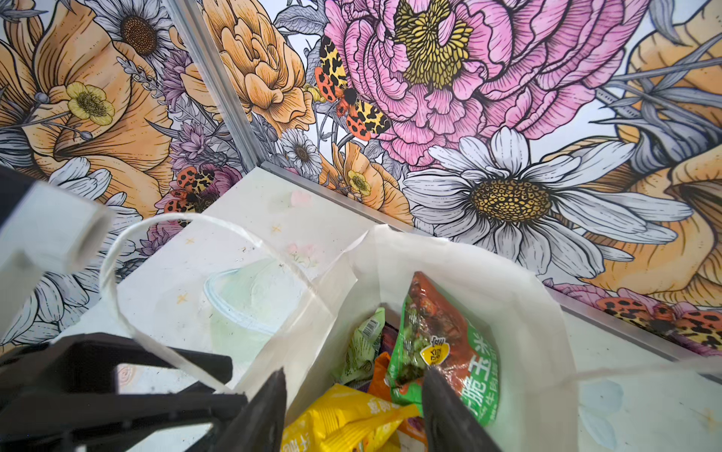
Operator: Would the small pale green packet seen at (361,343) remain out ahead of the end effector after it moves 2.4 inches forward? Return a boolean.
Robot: true
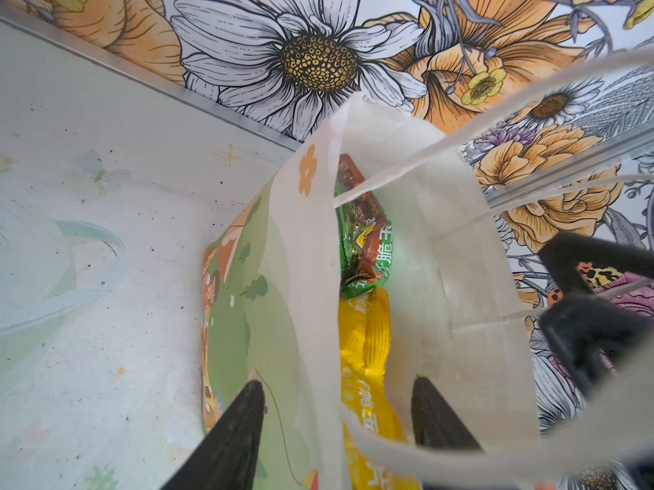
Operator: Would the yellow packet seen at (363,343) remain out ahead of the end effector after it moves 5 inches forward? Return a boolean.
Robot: false
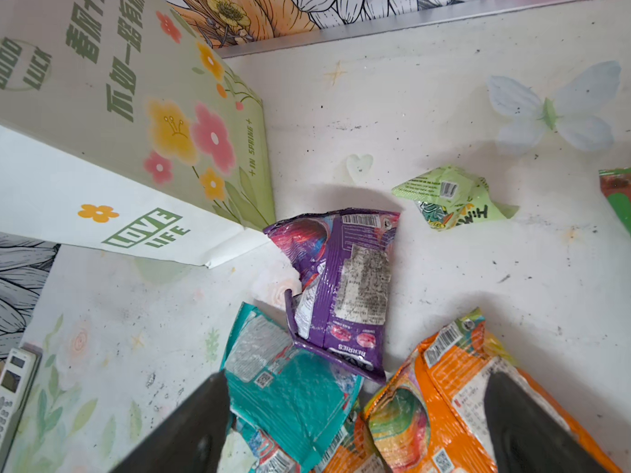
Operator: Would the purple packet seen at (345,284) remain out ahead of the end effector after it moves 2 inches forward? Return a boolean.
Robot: true
